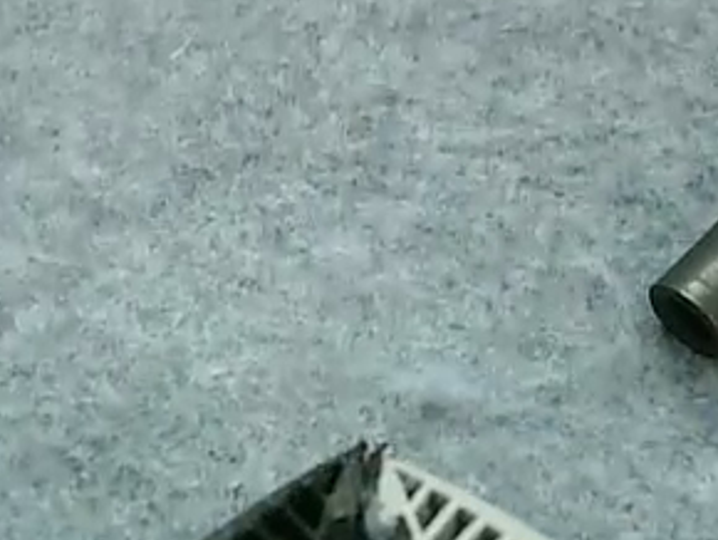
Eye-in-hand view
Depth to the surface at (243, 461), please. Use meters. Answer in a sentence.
The camera is 0.204 m from the surface at (243, 461).

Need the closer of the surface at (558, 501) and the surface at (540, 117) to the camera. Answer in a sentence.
The surface at (558, 501) is closer.

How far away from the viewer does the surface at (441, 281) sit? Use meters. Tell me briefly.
Roughly 0.214 m.

